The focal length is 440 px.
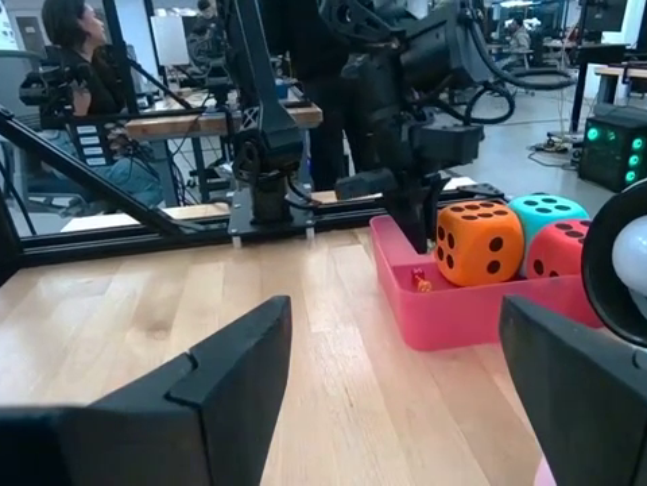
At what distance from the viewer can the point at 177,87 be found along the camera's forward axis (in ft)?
7.216

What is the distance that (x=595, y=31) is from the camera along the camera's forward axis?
336.1cm

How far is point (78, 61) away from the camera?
1.776 m

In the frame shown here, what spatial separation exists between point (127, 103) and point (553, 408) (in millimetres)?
2130

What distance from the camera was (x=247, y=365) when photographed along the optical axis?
7.5 cm

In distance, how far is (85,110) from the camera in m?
1.825

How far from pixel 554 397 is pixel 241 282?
19.17 inches

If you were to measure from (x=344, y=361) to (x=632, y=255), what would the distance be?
0.803 ft

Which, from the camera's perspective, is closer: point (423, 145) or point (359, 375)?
point (359, 375)

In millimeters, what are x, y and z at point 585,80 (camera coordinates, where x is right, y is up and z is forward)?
(2241, 1389, 3532)

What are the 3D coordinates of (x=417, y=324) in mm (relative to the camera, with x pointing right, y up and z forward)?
(84, -73, 388)

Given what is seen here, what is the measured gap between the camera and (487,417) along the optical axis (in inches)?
12.72

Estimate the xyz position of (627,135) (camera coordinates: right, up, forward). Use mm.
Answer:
(2152, 759, 2902)

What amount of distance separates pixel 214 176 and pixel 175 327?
2.816m

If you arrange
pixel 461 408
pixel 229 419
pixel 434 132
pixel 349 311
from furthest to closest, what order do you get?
pixel 349 311 > pixel 434 132 > pixel 461 408 > pixel 229 419

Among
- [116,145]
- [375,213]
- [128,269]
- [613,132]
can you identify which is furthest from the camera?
[613,132]

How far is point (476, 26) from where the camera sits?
37.3cm

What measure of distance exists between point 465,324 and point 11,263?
59.6 cm

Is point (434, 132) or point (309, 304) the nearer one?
point (434, 132)

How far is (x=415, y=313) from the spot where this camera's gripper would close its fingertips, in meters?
0.285

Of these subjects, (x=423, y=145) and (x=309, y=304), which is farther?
(x=309, y=304)

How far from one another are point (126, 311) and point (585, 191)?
3.371m

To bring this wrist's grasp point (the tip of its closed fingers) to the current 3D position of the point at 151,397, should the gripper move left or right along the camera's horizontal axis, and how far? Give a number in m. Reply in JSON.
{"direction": "left", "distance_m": 0.043}

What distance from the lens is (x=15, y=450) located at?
0.037m

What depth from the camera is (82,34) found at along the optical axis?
179.4 centimetres

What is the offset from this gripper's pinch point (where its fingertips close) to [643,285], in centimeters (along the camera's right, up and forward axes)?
(19.3, -1.1, 16.4)

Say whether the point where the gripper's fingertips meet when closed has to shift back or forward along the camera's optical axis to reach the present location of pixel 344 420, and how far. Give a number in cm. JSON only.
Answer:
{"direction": "forward", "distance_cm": 22.9}
